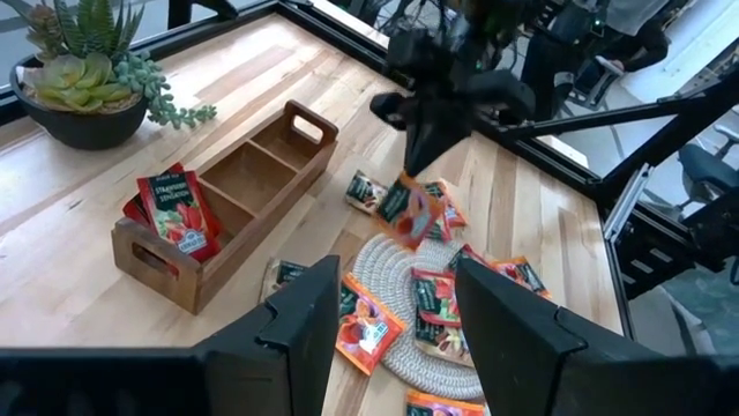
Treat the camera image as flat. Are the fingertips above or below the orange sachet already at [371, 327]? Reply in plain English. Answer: In the camera image, the fingertips are above the orange sachet already at [371, 327].
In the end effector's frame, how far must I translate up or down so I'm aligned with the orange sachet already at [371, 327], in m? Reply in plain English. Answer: The gripper's vertical error to the orange sachet already at [371, 327], expressed in its own frame, is 0.164 m down.
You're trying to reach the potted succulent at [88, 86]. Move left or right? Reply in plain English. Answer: In the photo, the potted succulent at [88, 86] is found to the left of the gripper.
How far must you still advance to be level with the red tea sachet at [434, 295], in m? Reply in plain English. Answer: The axial distance from the jaws to the red tea sachet at [434, 295] is 0.246 m.
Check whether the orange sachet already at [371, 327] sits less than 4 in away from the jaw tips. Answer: No.
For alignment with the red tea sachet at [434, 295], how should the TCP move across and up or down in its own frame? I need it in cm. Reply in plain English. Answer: In the gripper frame, pointing the fingers straight at the red tea sachet at [434, 295] calls for a shift of 5.5 cm right and 16.3 cm down.
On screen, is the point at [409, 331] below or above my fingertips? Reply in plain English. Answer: The point at [409, 331] appears below the fingertips in the picture.
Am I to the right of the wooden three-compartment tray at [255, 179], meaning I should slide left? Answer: Yes.
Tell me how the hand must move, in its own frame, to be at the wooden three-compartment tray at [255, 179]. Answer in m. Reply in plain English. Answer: The fingertips will meet the wooden three-compartment tray at [255, 179] after a gripper-frame move of 0.138 m left, 0.051 m down and 0.298 m forward.
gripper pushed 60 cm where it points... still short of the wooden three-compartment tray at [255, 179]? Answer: No.
